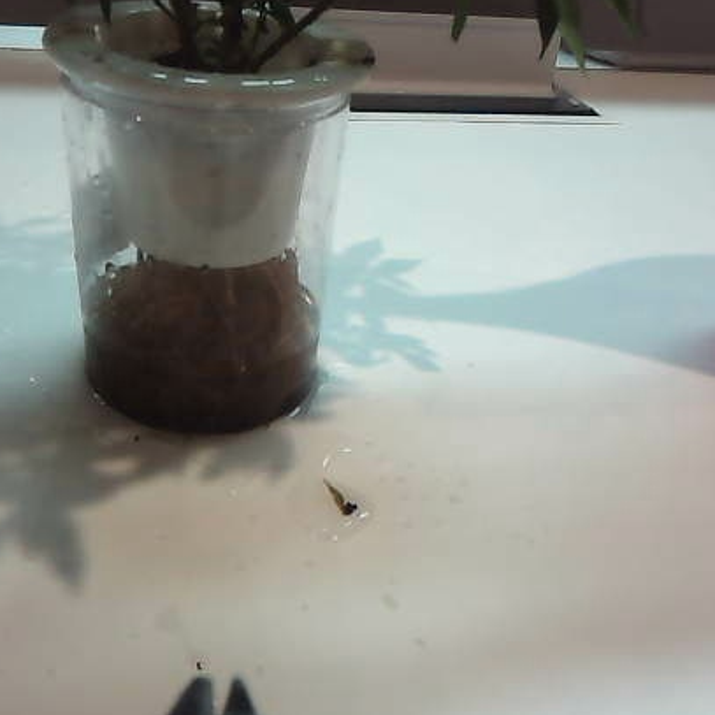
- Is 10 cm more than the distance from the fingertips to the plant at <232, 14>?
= no
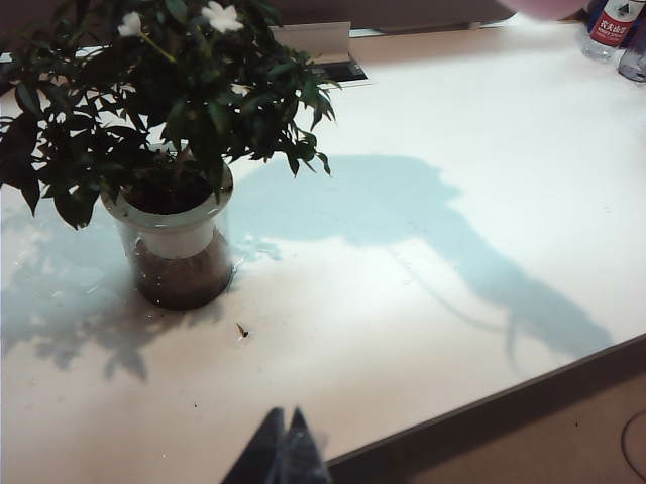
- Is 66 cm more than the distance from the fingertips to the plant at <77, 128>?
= yes
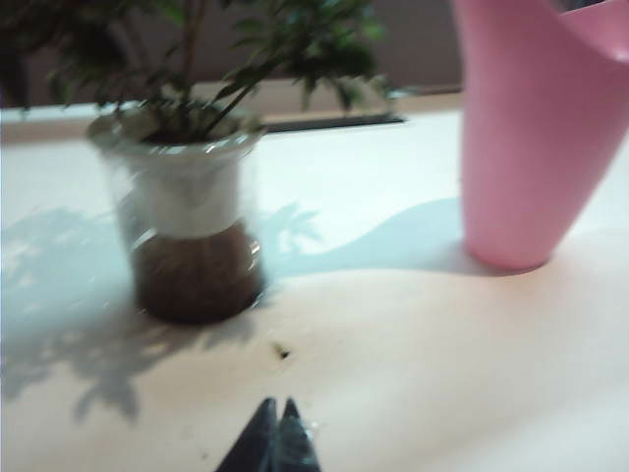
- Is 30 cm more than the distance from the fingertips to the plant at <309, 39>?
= yes
